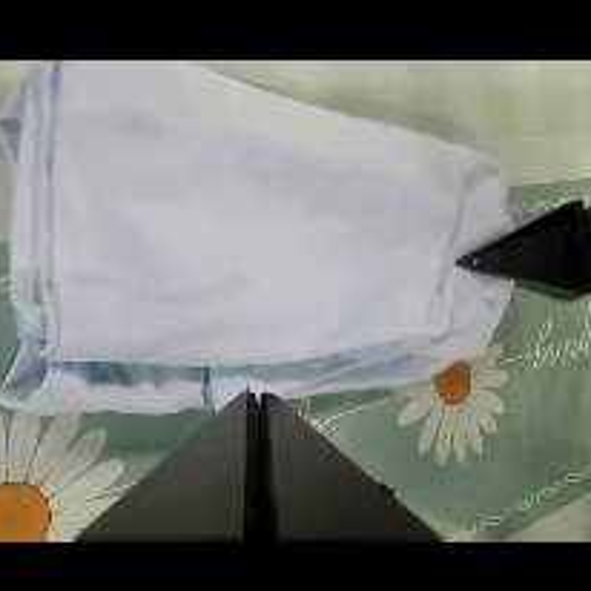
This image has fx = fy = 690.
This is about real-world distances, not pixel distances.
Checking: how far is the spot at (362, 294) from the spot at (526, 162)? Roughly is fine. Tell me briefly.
Roughly 21 cm in a straight line.

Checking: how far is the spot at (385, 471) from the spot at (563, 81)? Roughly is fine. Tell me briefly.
Roughly 37 cm in a straight line.

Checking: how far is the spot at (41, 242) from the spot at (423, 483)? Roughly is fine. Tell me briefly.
Roughly 30 cm in a straight line.

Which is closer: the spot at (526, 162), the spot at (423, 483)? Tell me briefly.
Pretty sure it's the spot at (423, 483).

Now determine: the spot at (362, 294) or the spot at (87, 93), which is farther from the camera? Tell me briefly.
The spot at (362, 294) is farther.

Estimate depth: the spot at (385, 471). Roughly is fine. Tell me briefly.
That's 46 cm.

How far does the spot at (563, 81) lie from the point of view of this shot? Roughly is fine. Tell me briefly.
Maybe 60 cm.

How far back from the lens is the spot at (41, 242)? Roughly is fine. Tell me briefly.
Close to 34 cm.

